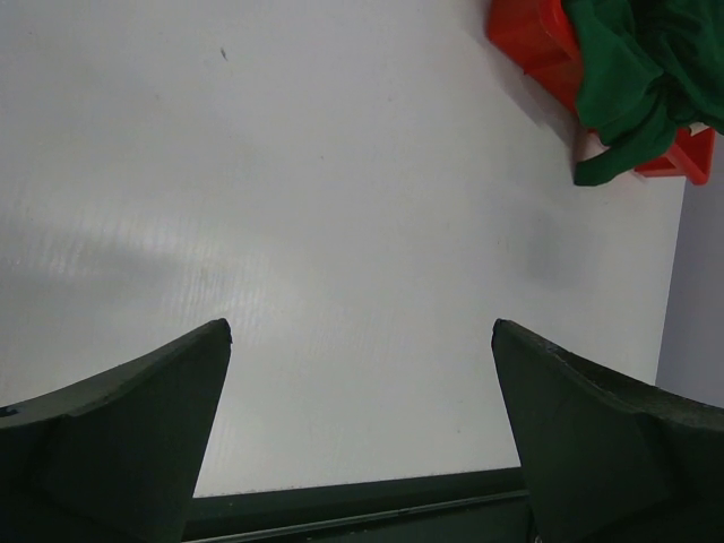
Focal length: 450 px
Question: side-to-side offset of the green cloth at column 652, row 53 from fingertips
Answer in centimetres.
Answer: right: 26.3

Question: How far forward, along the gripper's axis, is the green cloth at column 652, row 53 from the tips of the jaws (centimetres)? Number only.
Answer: 33.1

